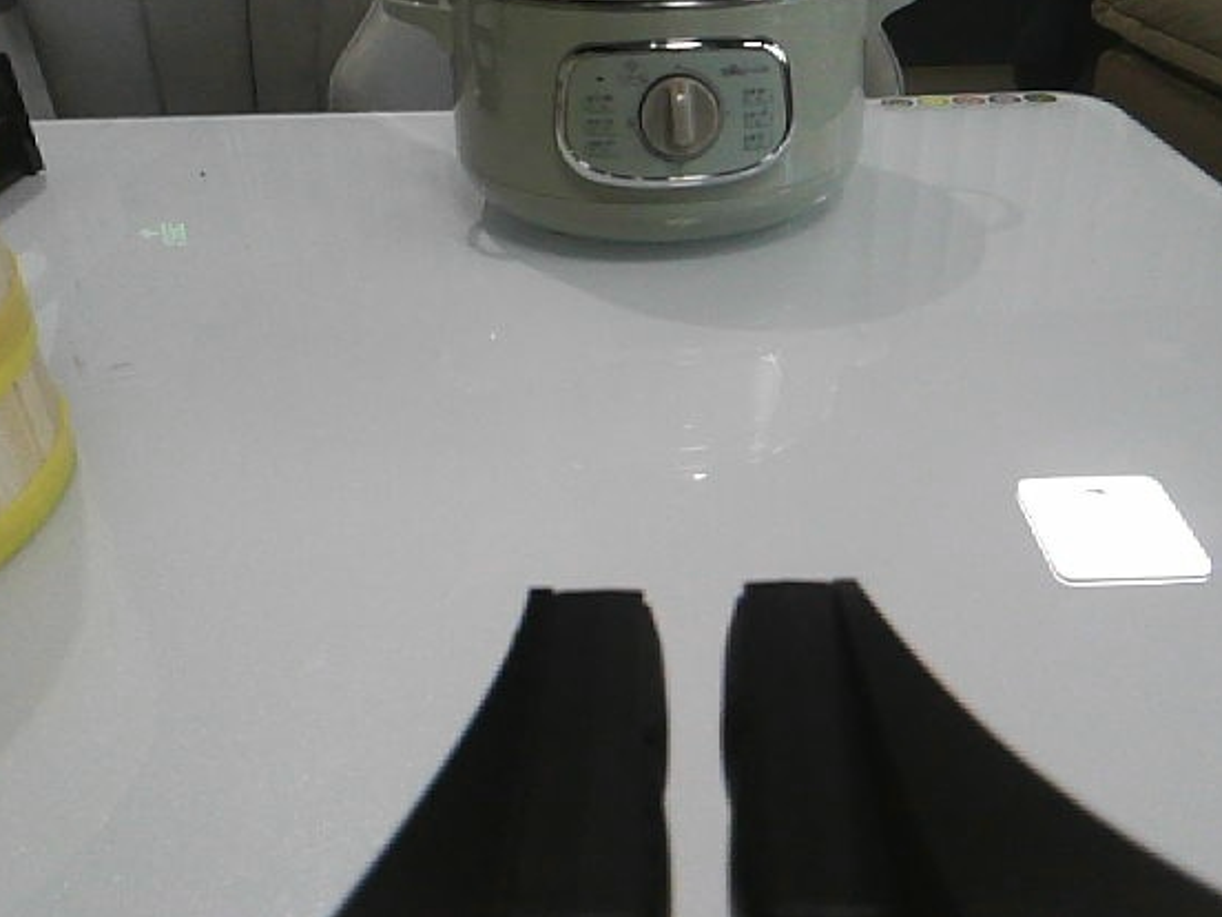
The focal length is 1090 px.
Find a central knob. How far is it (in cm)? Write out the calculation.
Location: (680, 122)
Edges: (680, 76), (680, 158)
Size in the image = 158 − 76 = 82 px
Real size ≈ 4.0 cm
Distance from the camera = focal length × real size ÷ size in the image = 1090 × 4.0 ÷ 82 = 53.2 cm
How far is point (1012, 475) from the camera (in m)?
0.425
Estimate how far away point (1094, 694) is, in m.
0.329
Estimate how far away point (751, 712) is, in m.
0.095
